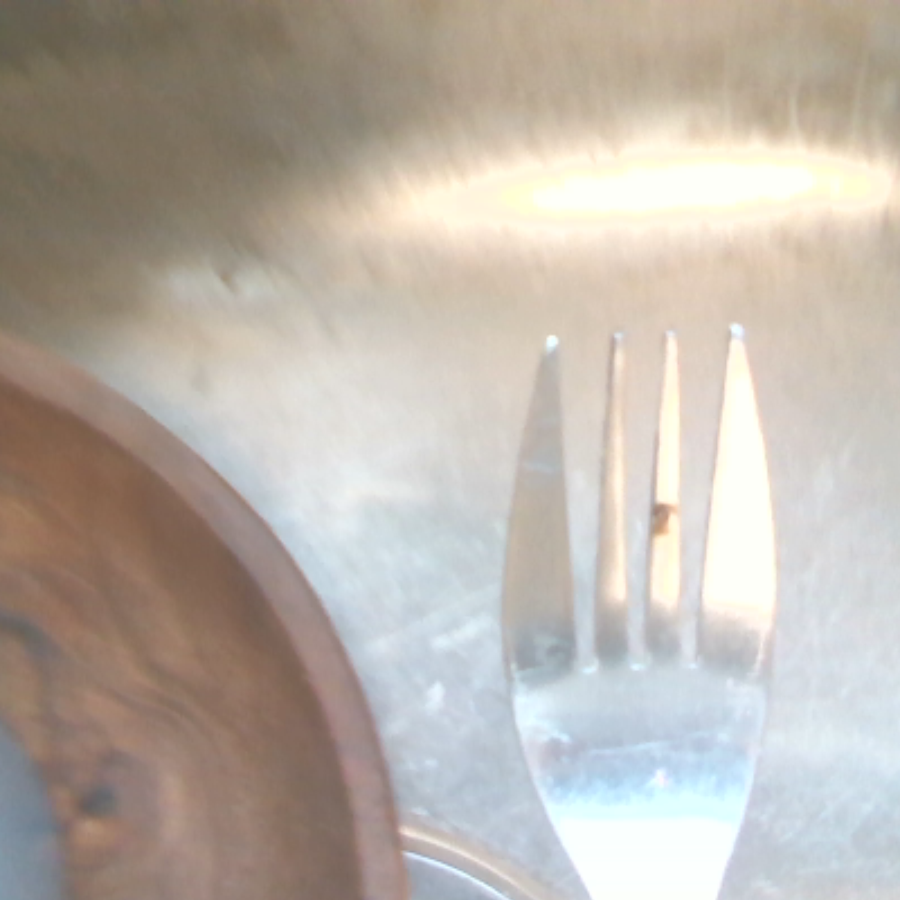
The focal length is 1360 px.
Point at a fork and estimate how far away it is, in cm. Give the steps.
Pixel: (640, 730)
Edge pixels: (514, 703), (766, 703)
Size in pixels = 766 - 514 = 252 px
Physical size ≈ 4.2 cm
Depth = focal length × physical size / size in pixels = 1360 × 4.2 / 252 = 22.7 cm
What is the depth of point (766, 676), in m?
0.231
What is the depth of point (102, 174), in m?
0.229
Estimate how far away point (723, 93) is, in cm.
22.6
